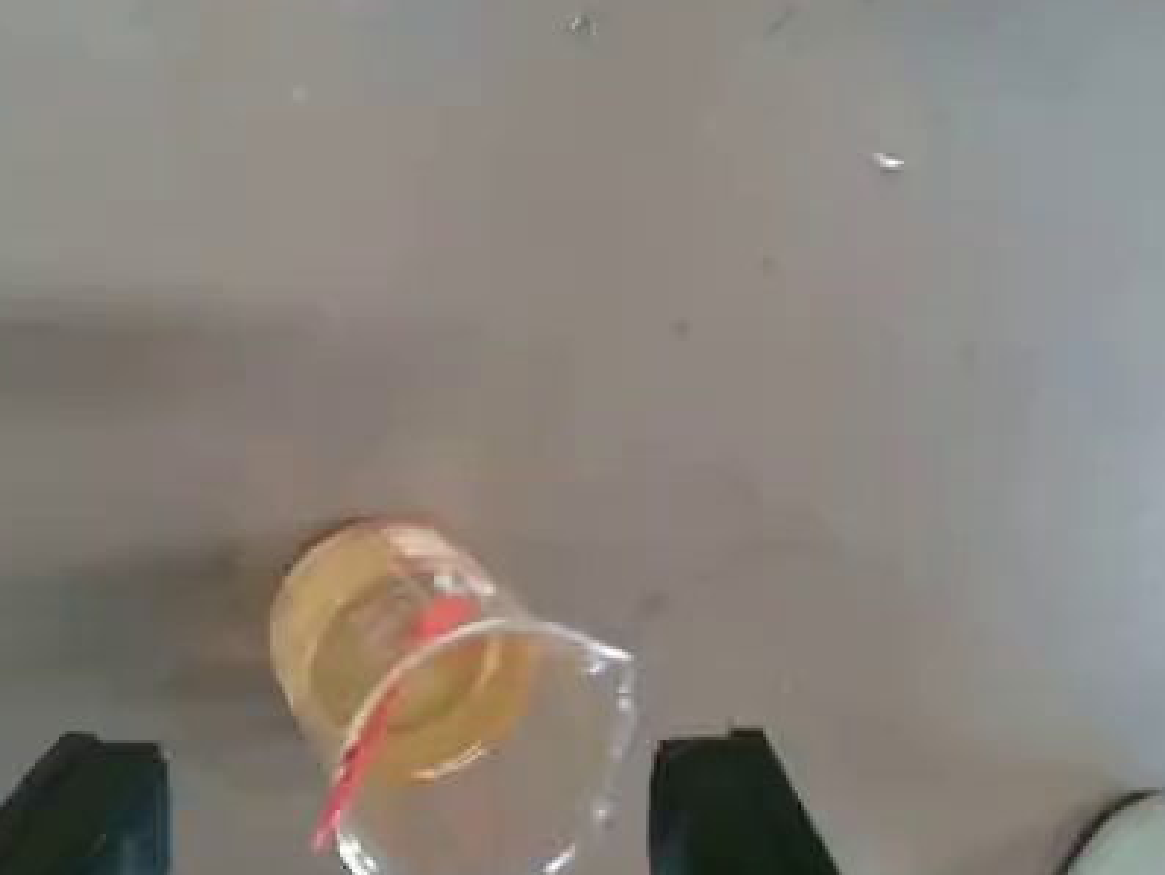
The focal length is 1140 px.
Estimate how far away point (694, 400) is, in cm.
38.4
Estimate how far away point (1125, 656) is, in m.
0.492
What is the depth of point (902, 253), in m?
0.403
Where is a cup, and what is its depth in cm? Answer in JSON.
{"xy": [453, 726], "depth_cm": 33.1}
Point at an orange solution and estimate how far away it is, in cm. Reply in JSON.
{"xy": [382, 644], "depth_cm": 28.5}
